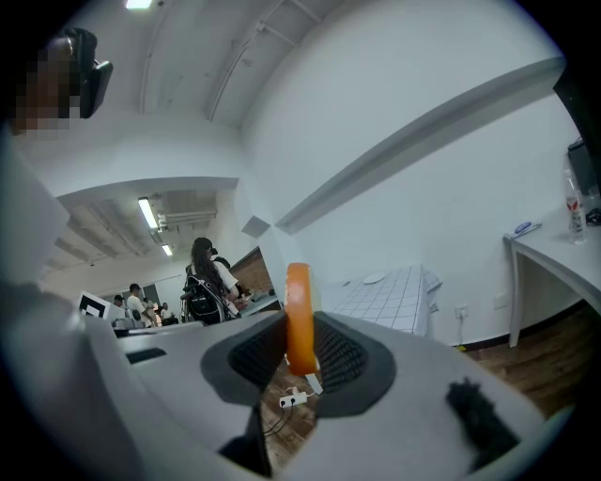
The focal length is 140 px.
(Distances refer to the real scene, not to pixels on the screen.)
straight-line distance the spot at pixel (334,298) to the spot at pixel (331,271)	28 cm
sensor-to-spot at pixel (406,271) distance	68 cm
spatial distance the spot at pixel (347,170) to the spot at pixel (406,271)	68 cm
range the spot at pixel (306,246) to the spot at pixel (328,259)	23 cm
depth order the spot at pixel (426,256) vs the spot at pixel (334,298) - farther	The spot at pixel (334,298)
the spot at pixel (328,259) depth value	106 cm
